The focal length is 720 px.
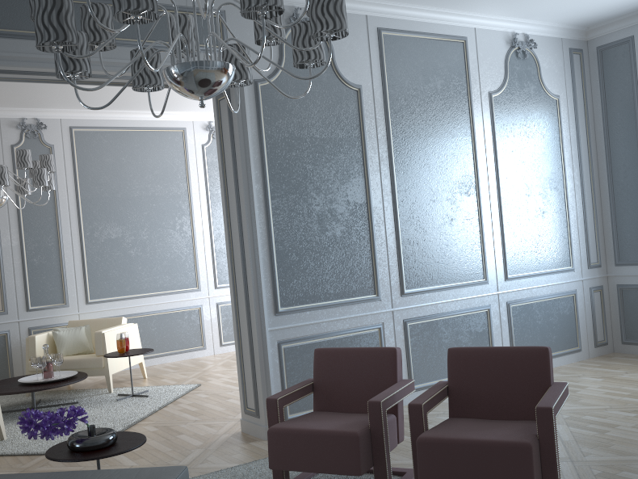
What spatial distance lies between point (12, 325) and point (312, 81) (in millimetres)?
4177

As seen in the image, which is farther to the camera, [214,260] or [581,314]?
[214,260]

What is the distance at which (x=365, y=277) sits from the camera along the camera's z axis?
15.6 feet

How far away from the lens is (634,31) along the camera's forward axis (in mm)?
5839

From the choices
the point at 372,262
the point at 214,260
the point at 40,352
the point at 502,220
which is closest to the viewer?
the point at 372,262

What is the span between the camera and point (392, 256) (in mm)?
4895

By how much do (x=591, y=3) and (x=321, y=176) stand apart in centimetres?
255

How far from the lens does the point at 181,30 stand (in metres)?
2.68

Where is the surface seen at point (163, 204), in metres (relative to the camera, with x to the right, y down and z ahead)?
(-1.71, -0.38, 7.84)

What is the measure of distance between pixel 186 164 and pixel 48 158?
244 cm

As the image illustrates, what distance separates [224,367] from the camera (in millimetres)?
7104

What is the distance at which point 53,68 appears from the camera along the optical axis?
372cm

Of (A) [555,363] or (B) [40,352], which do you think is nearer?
(A) [555,363]

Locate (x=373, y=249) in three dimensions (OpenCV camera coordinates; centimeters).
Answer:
(36, 7, 479)

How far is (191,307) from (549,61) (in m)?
4.45

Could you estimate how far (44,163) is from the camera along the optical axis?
18.6 ft

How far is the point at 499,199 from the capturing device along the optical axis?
216 inches

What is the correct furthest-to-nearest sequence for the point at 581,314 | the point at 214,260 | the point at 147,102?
the point at 214,260
the point at 147,102
the point at 581,314

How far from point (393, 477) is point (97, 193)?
5102 millimetres

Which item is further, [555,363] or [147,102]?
[147,102]

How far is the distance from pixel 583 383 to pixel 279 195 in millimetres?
2573

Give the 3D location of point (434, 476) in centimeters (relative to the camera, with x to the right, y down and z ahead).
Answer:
(45, 92, 278)

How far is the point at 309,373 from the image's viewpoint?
447 centimetres
